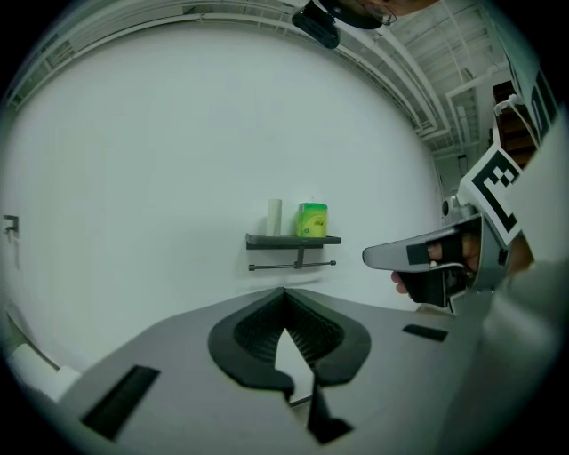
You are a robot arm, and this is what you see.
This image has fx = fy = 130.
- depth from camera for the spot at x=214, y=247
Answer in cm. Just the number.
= 36.1
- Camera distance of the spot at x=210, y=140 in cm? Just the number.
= 35.4
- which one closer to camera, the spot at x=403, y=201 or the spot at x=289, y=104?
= spot at x=289, y=104
